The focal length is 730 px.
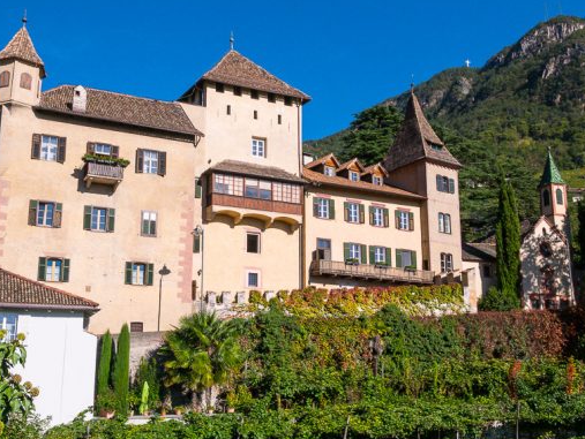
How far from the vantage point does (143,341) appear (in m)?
31.2

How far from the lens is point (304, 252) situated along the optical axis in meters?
41.7

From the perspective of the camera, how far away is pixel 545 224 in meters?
48.9

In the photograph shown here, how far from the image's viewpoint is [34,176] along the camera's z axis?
34.3 m

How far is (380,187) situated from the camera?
1808 inches

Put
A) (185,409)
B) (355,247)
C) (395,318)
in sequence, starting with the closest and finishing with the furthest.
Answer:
(185,409)
(395,318)
(355,247)

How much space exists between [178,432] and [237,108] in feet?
73.5

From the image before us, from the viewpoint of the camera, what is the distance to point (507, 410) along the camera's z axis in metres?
28.1

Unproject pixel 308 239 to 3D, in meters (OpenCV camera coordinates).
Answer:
(0.93, 1.13, 41.91)

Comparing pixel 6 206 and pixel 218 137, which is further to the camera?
pixel 218 137

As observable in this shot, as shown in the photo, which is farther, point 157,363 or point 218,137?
point 218,137

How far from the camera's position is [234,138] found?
41313mm

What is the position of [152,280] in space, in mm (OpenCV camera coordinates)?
(-6796, 2980, 35498)

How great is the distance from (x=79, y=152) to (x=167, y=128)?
182 inches

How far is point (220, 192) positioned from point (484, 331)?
1535cm

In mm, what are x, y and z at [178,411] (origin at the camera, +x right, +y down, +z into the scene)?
(-4602, 7761, 29185)

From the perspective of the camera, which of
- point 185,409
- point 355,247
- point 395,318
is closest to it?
point 185,409

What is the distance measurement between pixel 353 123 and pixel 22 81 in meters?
31.8

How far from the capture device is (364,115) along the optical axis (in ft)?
200

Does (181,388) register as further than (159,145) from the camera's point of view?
No

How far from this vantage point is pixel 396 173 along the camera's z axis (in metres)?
49.2

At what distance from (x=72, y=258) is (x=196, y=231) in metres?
6.66

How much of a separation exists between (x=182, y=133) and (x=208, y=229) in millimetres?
5236
